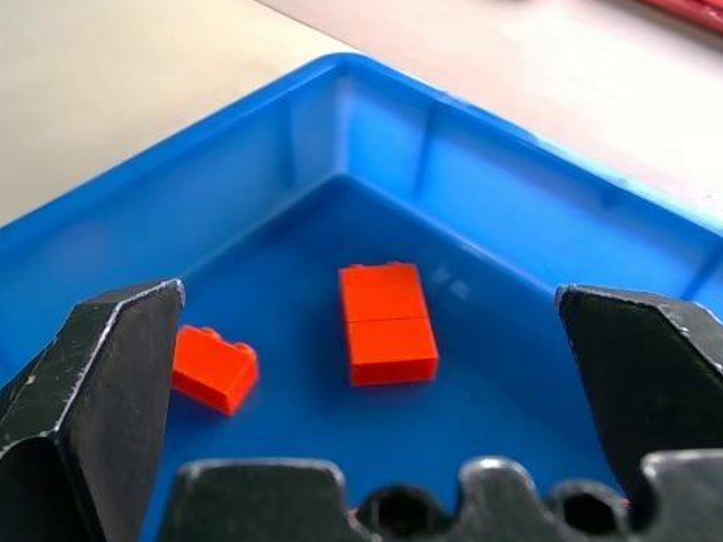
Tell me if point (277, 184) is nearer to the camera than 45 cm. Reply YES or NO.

YES

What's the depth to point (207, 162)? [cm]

Approx. 24.1 cm

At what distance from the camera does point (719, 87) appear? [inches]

Approx. 14.9 in

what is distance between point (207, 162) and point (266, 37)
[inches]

Approx. 7.9 in

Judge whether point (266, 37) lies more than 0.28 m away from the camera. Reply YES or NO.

YES

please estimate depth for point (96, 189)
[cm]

Approx. 21.3 cm

